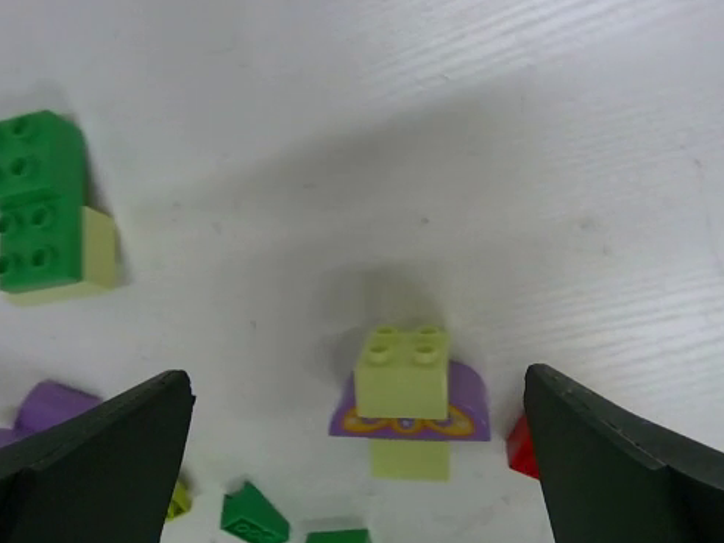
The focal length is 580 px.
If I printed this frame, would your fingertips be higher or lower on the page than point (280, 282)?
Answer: Lower.
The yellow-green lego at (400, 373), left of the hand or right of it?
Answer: Right.
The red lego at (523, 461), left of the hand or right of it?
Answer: Right.
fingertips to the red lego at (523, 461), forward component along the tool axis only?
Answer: 0.023 meters.
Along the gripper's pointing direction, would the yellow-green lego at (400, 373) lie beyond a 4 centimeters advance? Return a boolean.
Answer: False
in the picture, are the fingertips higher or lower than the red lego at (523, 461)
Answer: Higher.
